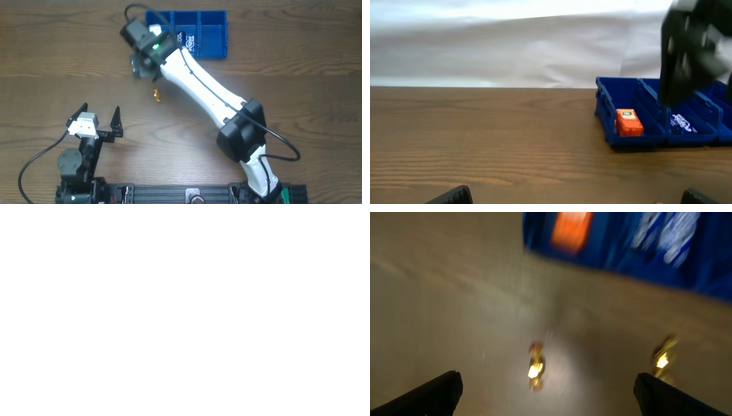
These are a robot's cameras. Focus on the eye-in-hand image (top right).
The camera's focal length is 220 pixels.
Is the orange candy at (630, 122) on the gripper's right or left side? right
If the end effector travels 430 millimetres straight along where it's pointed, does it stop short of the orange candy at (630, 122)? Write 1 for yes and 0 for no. 0
